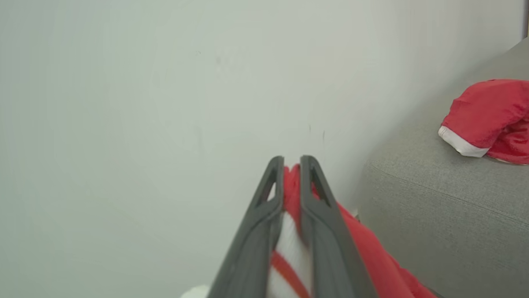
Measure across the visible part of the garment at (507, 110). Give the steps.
Actual size ~ 12.7 cm
Edge pixels: (500, 159), (512, 80)
Size in pixels = sqrt((512 - 500)**2 + (159 - 80)**2) = 80 px
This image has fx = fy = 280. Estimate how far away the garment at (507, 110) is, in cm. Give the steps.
Distance from the camera = focal length * actual size / size in pixels = 280 * 12.7 / 80 = 44.5 cm
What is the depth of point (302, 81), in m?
0.606
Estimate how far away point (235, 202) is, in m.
0.579
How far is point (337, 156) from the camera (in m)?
0.723
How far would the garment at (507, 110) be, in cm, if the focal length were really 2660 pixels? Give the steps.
Distance from the camera = focal length * actual size / size in pixels = 2660 * 12.7 / 80 = 422.3 cm
